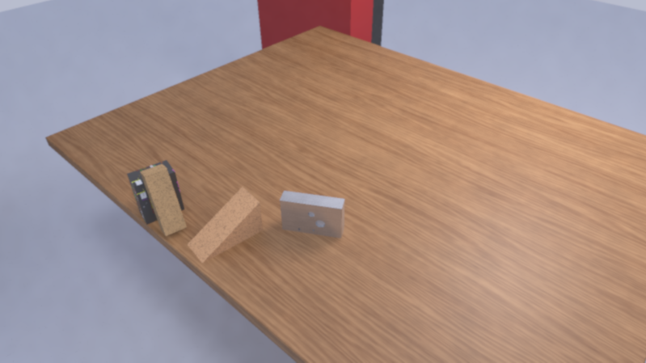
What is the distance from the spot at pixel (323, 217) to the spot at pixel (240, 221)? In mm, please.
169
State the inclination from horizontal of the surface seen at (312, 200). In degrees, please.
1
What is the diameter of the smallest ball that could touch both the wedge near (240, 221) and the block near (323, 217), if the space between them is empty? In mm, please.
41
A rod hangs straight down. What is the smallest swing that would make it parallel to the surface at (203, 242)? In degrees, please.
61
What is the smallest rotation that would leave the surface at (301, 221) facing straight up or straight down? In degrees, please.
90
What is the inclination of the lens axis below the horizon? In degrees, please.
39
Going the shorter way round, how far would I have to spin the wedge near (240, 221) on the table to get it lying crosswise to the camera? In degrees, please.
39
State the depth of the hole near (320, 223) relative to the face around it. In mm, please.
7
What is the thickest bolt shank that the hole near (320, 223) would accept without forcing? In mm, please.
20
